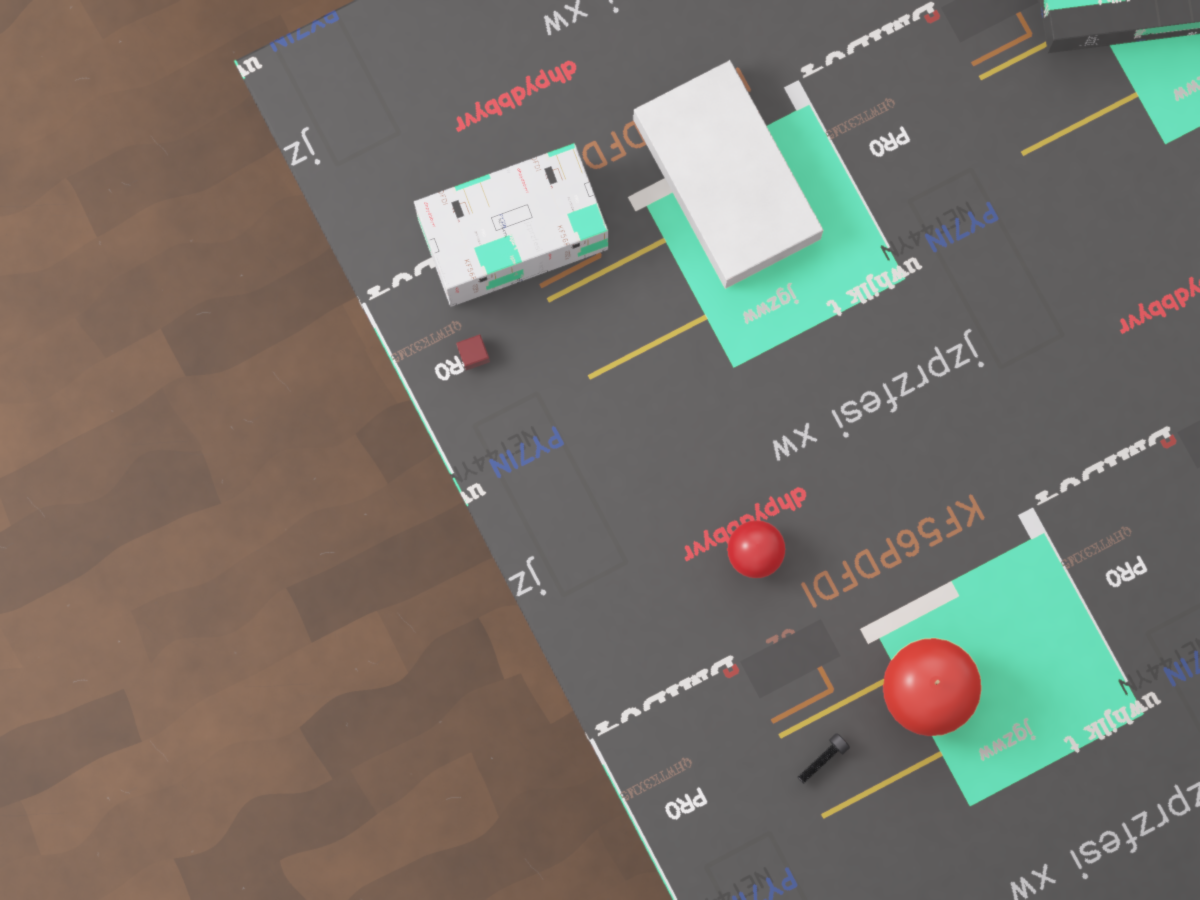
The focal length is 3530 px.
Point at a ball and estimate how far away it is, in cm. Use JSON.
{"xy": [756, 549], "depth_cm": 260.1}
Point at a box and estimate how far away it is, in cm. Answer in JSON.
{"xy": [512, 225], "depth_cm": 261.3}
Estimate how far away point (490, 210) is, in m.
2.615
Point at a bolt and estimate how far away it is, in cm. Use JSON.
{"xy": [826, 756], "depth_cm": 261.0}
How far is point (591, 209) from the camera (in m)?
2.615
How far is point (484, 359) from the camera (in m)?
2.648
